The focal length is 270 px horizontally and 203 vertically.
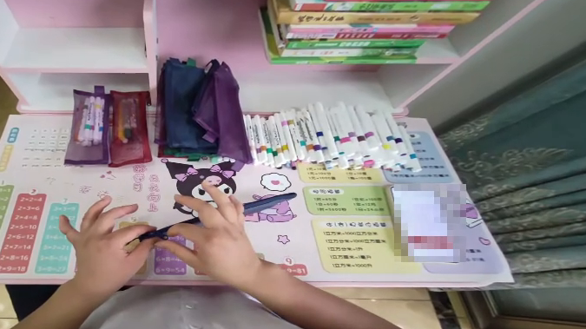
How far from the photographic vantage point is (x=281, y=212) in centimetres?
46.7

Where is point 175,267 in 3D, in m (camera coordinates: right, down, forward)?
(-0.147, 0.189, 0.333)

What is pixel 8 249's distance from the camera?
24.5cm

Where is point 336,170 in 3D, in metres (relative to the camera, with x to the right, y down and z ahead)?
(0.069, 0.018, 0.563)

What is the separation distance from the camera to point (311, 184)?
0.53m

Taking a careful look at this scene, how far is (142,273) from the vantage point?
31.3cm

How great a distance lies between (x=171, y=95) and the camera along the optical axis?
468mm

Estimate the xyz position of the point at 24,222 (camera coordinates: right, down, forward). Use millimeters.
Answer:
(-382, 103, 279)

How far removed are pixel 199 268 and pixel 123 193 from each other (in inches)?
8.86

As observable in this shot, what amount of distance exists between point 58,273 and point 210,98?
17.54 inches

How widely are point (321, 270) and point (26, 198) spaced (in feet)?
1.60

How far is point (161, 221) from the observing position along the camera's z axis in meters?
0.37

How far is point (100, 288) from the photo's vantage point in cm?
20.7

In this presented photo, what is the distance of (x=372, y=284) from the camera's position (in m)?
0.46

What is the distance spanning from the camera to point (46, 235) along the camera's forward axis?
0.28 m

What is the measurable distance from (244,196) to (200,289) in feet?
0.69

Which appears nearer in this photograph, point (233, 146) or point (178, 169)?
point (178, 169)

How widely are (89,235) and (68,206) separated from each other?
0.16 meters

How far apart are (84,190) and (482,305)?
65.66 inches
